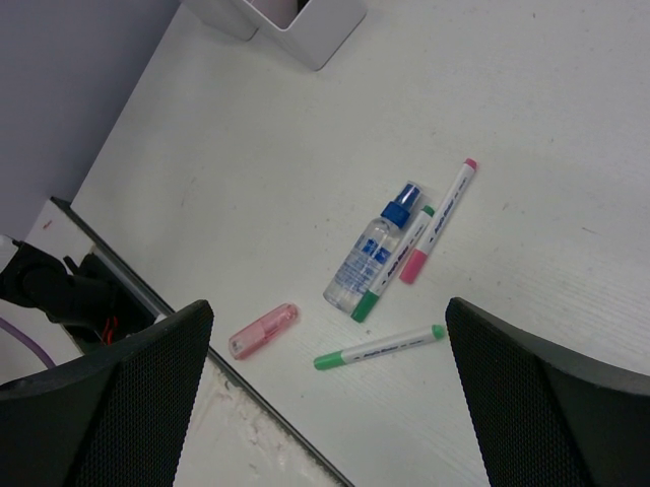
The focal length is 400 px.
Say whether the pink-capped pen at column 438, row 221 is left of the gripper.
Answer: No.
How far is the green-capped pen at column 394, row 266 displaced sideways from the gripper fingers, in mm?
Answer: right by 56
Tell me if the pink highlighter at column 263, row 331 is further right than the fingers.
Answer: No.
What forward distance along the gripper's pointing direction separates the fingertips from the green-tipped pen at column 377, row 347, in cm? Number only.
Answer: 7.4
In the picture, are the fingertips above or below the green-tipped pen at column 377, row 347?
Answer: Above.
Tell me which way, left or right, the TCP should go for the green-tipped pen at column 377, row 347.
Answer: right
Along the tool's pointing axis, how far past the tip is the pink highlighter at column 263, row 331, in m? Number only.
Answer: 0.113
